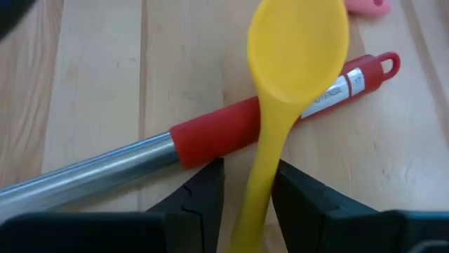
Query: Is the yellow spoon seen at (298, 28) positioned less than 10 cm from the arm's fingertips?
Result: Yep.
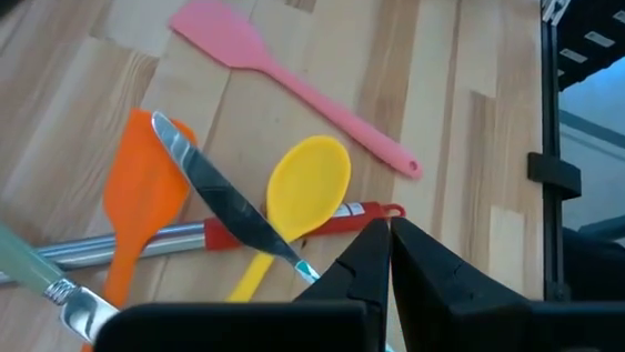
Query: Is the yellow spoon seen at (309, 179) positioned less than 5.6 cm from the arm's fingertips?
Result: Nope.
